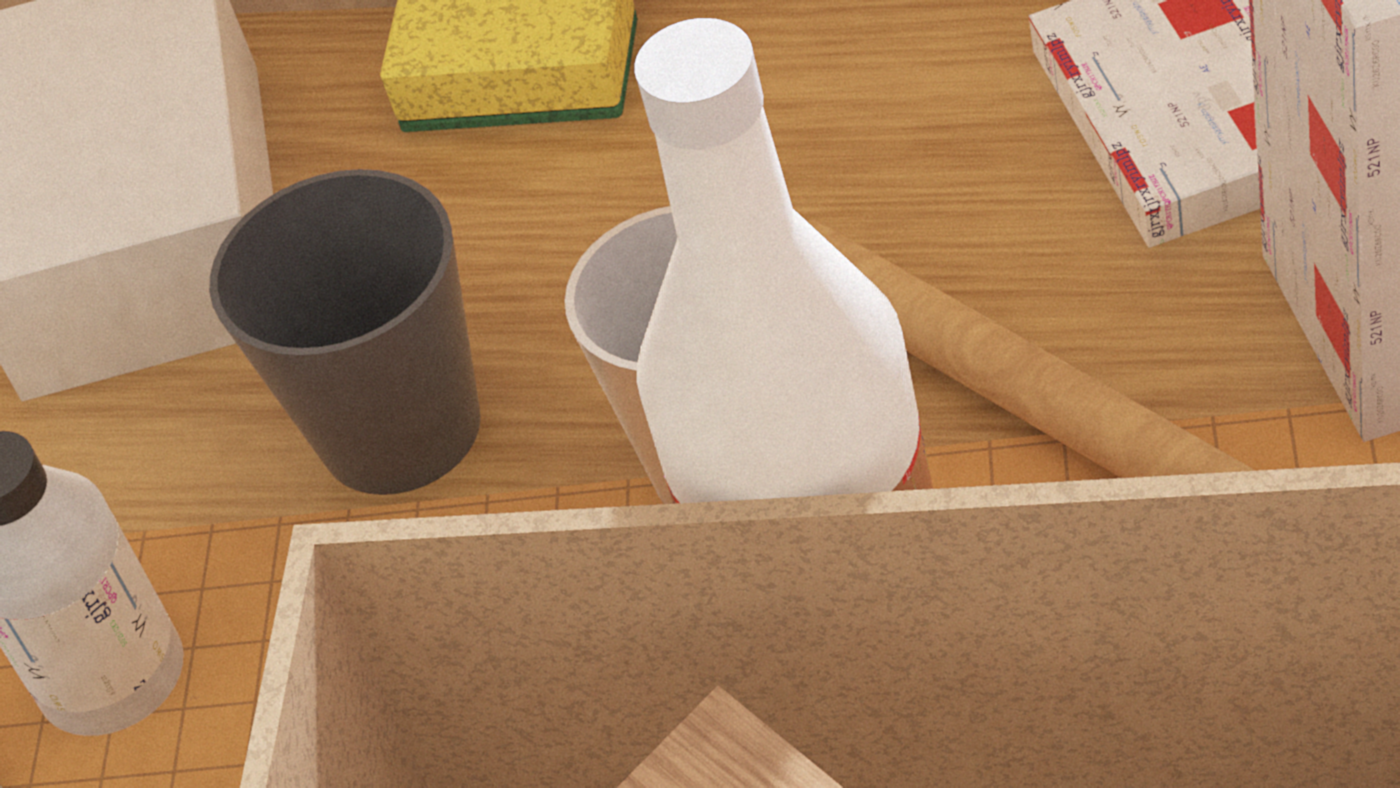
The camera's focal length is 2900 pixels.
[INFO] 3D distance between the box located at <1160, 104> and the cup located at <344, 289>: 0.312 m
[INFO] true distance the surface at <480, 65> to the sponge located at <507, 62>: 0.011 m
[INFO] range to the box located at <1160, 104>: 1.085 m
[INFO] nearer of the sponge located at <507, 62> and the surface at <340, 717>: the surface at <340, 717>
[INFO] distance from camera to the cup located at <344, 289>: 1.066 m
